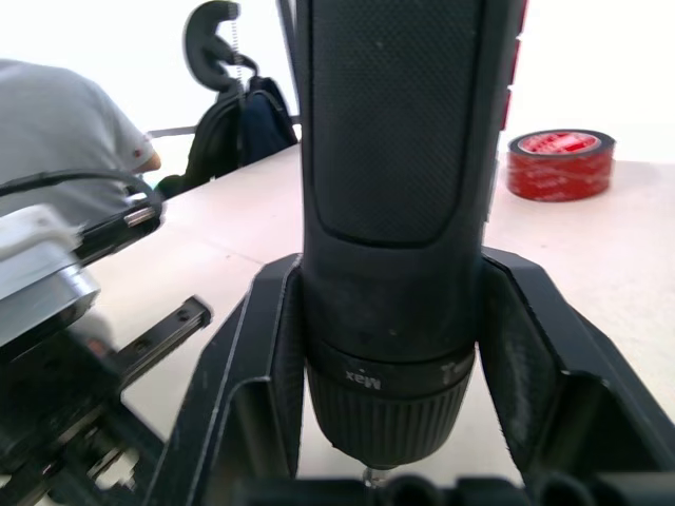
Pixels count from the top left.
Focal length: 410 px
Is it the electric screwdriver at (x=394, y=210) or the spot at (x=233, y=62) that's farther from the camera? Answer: the spot at (x=233, y=62)
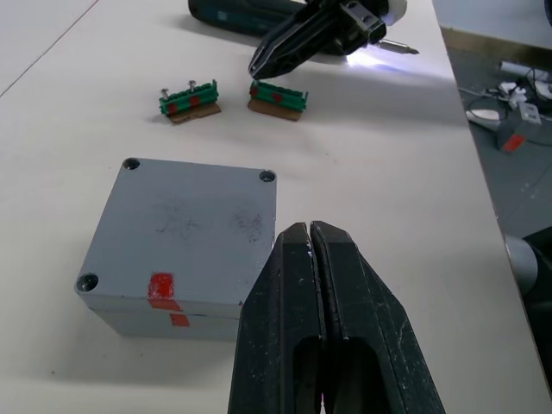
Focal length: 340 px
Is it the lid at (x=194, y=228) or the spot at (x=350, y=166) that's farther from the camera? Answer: the spot at (x=350, y=166)
